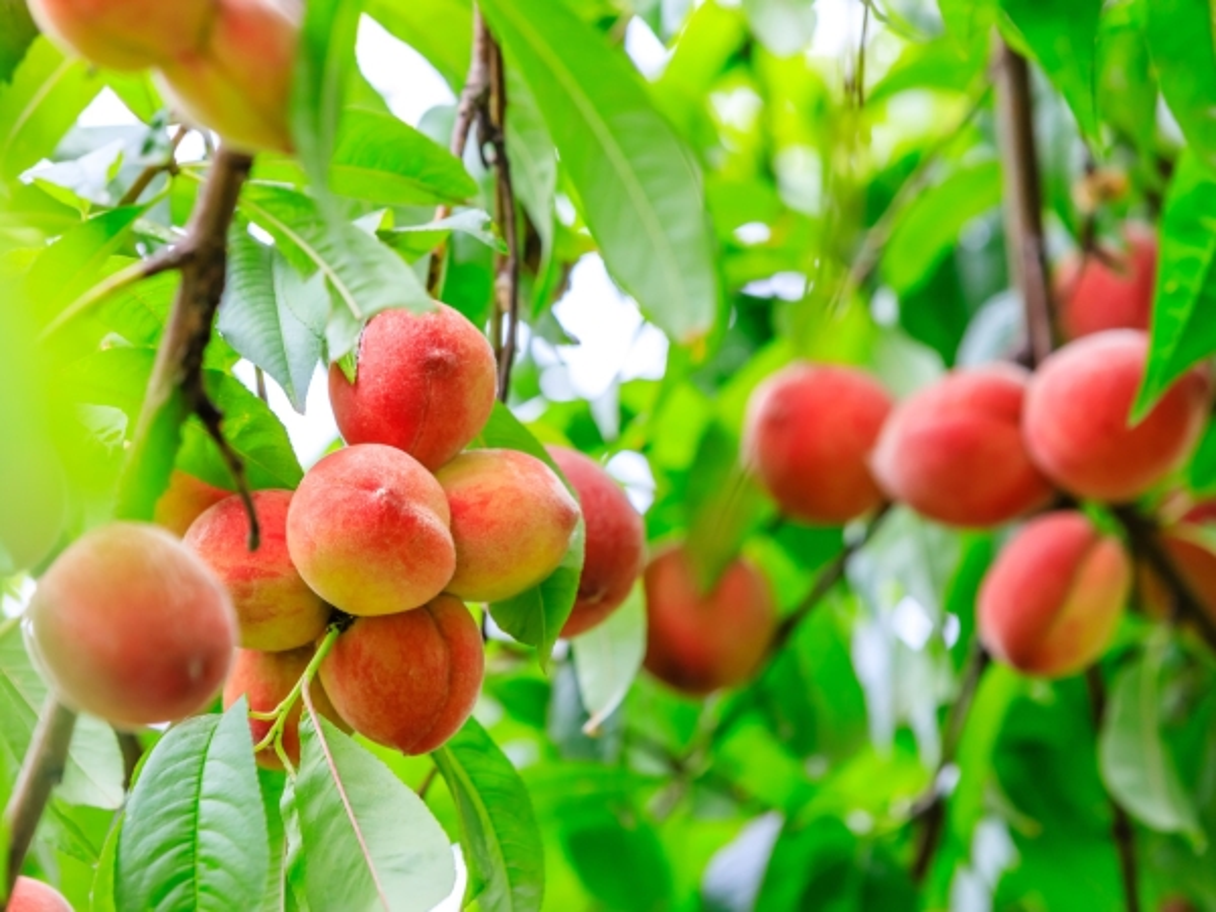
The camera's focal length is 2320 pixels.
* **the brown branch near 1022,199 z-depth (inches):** 46.4
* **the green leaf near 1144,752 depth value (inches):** 46.0
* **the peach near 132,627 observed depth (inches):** 26.5
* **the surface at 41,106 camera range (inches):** 32.0
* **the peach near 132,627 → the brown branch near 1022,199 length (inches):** 25.2
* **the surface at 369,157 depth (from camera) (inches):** 31.3
